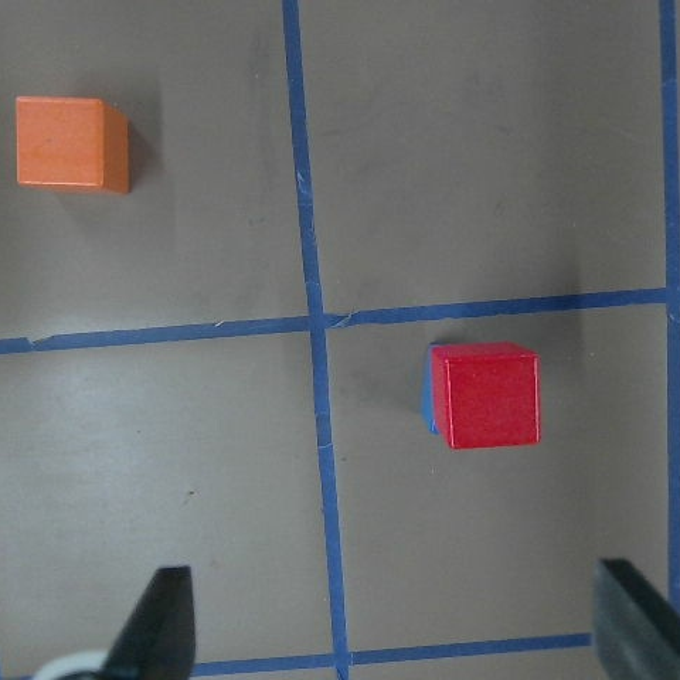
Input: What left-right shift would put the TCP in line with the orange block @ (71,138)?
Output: About 16.3 centimeters to the left, I think.
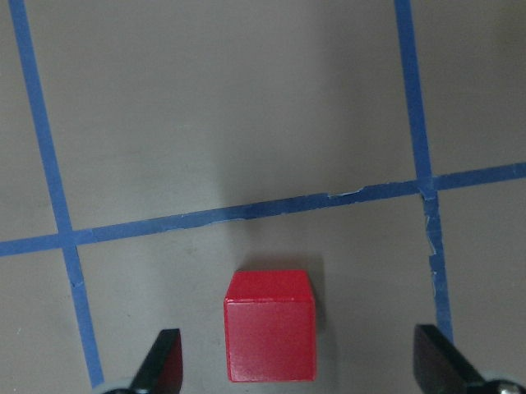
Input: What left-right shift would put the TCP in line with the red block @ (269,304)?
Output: About 1.1 centimeters to the left, I think.
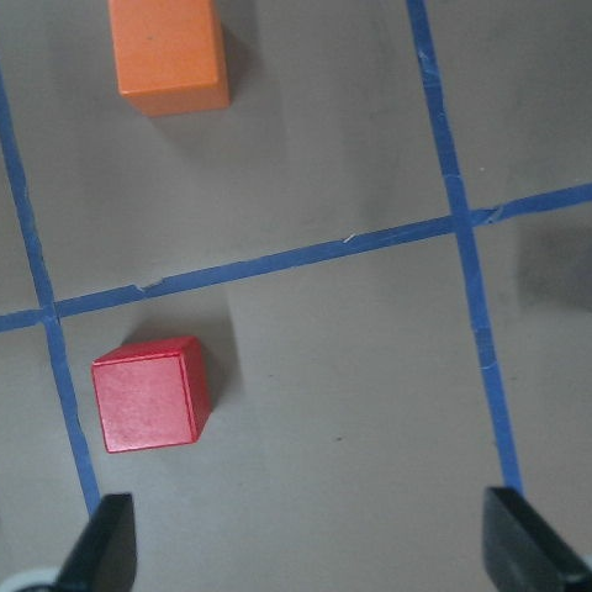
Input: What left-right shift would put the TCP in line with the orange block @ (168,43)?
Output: About 5.7 centimeters to the left, I think.
